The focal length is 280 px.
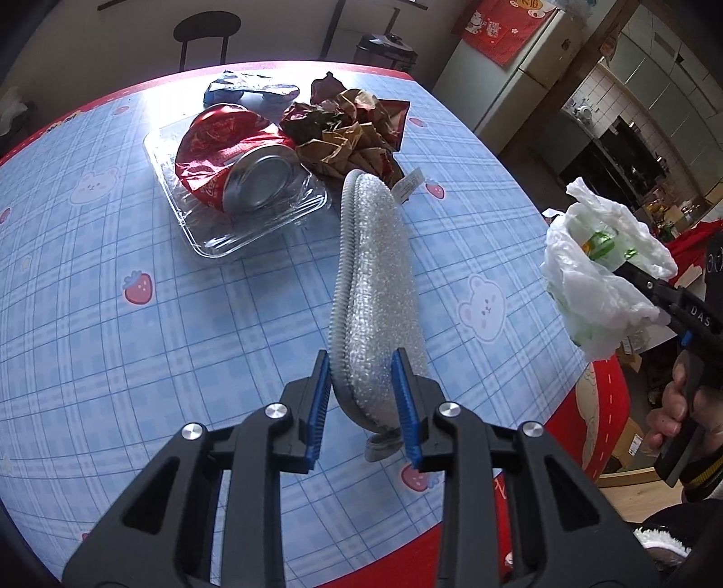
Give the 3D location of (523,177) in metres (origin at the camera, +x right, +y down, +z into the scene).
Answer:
(1.540, -1.078, 2.160)

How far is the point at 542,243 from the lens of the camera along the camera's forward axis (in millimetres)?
322

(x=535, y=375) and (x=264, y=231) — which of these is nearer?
(x=264, y=231)

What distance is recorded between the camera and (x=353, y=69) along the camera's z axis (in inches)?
16.12

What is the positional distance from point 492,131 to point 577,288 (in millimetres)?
1719

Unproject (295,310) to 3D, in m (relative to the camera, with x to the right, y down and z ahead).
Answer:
(-0.044, 0.013, 0.182)

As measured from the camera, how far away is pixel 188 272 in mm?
168

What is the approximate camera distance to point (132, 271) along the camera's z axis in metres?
0.15

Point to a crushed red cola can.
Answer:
(235,153)

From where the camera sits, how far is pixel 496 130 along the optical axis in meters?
1.39

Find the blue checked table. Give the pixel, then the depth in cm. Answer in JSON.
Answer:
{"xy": [135, 361], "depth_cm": 13.0}

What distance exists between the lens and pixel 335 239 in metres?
0.22

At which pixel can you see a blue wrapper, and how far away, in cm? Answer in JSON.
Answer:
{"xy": [244, 90], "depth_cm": 23.4}

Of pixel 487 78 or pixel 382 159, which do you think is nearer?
pixel 382 159

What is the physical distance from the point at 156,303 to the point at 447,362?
21.4cm

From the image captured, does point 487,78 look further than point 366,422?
Yes

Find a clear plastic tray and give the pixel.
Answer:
(253, 225)

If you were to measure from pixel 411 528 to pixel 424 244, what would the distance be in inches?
9.11

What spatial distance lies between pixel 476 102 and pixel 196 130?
167.6cm

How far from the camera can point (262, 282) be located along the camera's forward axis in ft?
0.60

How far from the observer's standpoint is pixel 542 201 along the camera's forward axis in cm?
208.3
